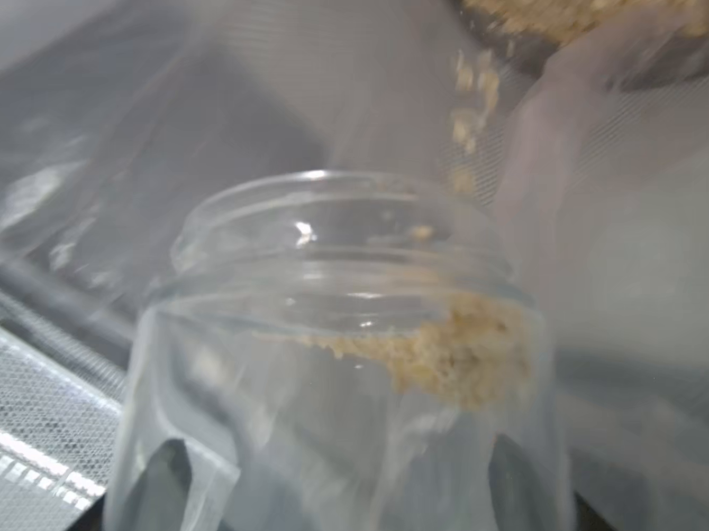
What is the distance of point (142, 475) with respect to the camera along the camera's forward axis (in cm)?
8.4

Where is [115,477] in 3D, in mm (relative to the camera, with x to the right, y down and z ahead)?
(-54, 44, 78)

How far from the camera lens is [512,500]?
0.087 meters

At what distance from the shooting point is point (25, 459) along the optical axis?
32.2 centimetres

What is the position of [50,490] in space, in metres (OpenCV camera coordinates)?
(-0.299, 0.206, 0.338)

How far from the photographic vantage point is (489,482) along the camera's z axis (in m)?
0.097

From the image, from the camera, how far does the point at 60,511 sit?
345mm

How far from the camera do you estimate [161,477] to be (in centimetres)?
8.1

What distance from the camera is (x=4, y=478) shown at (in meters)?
0.326

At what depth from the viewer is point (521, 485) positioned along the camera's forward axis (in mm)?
79

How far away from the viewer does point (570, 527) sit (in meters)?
0.067
